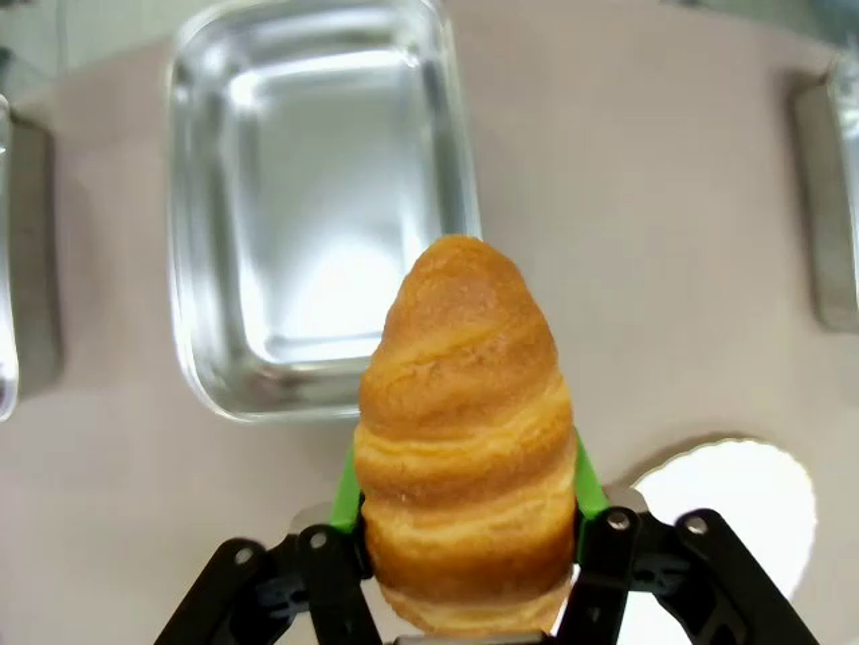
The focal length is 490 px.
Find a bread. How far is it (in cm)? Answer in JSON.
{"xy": [466, 437], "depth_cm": 9.8}
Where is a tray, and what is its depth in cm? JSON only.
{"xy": [320, 164], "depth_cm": 23.1}
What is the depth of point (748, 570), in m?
0.08
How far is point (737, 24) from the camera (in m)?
0.23
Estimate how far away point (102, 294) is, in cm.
23.4
